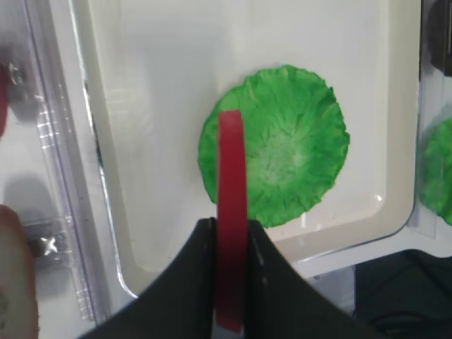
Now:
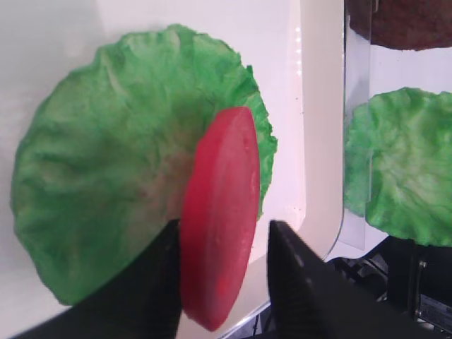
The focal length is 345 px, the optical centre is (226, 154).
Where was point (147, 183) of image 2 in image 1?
[261, 149]
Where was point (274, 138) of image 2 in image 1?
[347, 133]
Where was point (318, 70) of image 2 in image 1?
[399, 91]
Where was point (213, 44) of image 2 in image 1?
[308, 74]
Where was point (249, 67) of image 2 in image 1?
[331, 88]
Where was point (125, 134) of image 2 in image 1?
[253, 120]
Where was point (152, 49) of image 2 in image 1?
[272, 77]
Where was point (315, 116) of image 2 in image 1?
[395, 125]
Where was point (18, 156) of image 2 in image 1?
[205, 125]
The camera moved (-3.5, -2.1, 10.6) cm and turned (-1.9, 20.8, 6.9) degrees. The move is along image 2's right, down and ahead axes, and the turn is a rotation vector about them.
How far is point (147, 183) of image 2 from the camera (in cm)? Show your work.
Match in image 1: (261, 149)
Lens distortion: small
Without the rotation = (261, 149) rotated by (1.9, -20.8, -6.9) degrees = (132, 141)
Shift in y = 141 - 183 = -42 px
Pixels from centre = 141 - 154 = -13 px
Depth = (focal length * move down - pixels from centre * move ahead) / shift = (345 * (-2.1) - (-13) * 10.6) / (-42) = (-724.5 - (-137.8)) / (-42) = -586.7 / (-42) = 14.0 cm
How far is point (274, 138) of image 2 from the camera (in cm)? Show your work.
Match in image 1: (347, 133)
Lens distortion: small
Without the rotation = (347, 133) rotated by (1.9, -20.8, -6.9) degrees = (214, 117)
Shift in x = 214 - 274 = -60 px
Pixels from centre = 214 - 226 = -12 px
Depth = (focal length * move right - pixels from centre * move ahead) / shift = (345 * (-3.5) - (-12) * 10.6) / (-60) = (-1207.5 - (-127.2)) / (-60) = -1080.3 / (-60) = 18.0 cm
